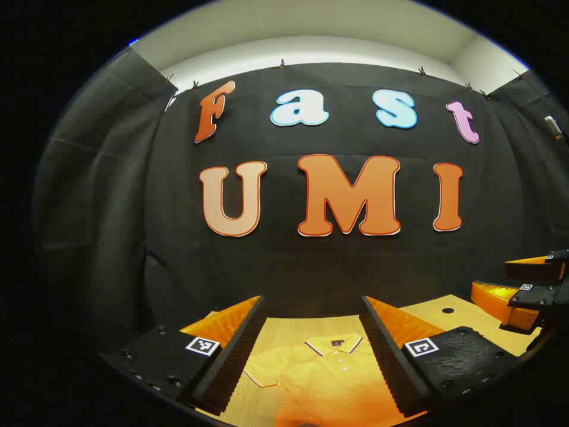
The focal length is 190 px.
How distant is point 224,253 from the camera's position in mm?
730

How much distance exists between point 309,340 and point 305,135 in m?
0.858

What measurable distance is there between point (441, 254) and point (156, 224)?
4.231 ft

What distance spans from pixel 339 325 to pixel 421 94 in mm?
1323

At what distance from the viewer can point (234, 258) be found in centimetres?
72.4

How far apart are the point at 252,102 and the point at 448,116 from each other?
1.037m

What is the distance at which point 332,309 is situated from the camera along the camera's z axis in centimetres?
67.2

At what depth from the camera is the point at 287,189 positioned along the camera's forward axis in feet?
2.262

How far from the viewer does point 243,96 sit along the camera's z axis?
803 mm

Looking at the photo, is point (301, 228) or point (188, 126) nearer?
point (301, 228)

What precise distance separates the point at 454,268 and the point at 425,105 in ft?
3.081

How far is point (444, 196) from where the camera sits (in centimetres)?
57.7

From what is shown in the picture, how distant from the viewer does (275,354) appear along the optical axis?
0.432 meters

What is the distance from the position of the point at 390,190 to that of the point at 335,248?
0.322 metres

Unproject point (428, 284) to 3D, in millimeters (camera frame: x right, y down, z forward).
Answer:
(615, 357, 598)

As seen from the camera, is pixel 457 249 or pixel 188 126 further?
pixel 188 126

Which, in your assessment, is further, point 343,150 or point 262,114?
point 262,114

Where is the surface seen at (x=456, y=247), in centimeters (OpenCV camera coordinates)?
(75.8, 17.1, 57.8)

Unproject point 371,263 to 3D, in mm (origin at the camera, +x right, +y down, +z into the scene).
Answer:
(326, 219, 645)

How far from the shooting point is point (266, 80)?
0.791 meters

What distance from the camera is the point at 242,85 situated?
2.658 ft
